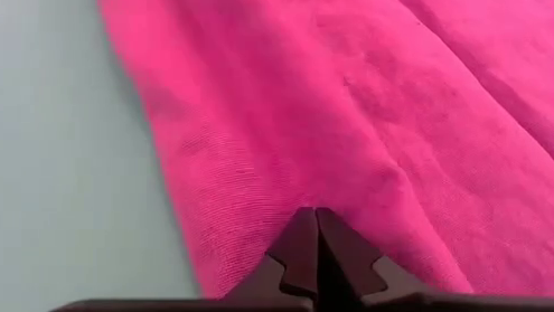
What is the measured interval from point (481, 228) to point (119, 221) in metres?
0.125

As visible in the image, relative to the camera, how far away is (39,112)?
0.145 m

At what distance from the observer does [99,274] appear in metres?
0.120

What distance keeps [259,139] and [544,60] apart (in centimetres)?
13.0

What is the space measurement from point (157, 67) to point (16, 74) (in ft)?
0.207

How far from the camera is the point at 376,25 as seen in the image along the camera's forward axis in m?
0.160

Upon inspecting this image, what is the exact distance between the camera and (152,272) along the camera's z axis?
119 millimetres

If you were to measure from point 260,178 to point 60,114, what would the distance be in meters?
0.088

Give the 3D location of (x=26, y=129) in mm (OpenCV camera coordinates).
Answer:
(-99, -11, 141)

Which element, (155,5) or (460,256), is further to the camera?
(155,5)

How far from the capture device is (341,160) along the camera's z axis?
0.409 feet

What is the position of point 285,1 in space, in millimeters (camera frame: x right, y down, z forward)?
(4, -68, 160)

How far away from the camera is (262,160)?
5.04 inches

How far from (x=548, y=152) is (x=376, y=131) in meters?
0.066

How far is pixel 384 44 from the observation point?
0.508 feet

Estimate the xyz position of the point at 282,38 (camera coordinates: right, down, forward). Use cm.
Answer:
(0.2, -4.7, 14.7)

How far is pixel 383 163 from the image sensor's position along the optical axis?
0.122 metres

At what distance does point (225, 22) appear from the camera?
15.4 cm
